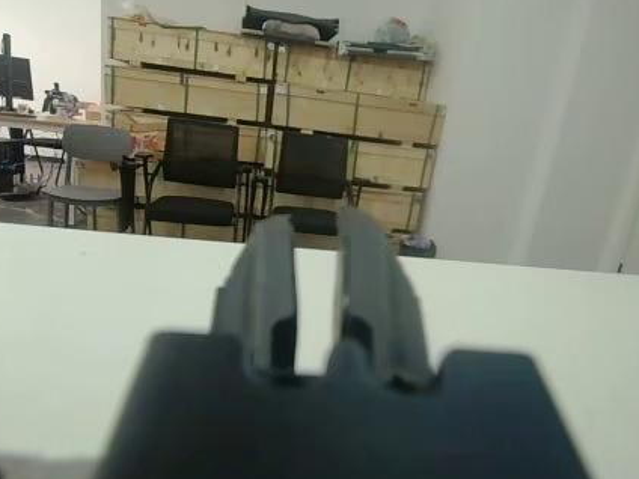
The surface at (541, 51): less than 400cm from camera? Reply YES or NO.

YES

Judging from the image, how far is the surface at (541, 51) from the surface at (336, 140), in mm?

roughly 1296mm

